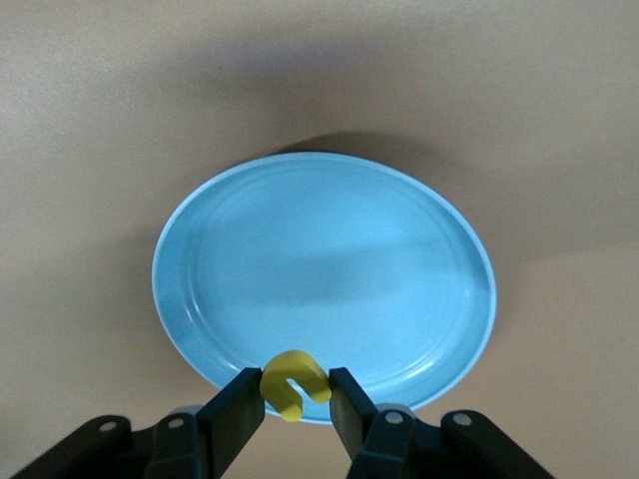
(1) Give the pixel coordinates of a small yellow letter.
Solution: column 291, row 363
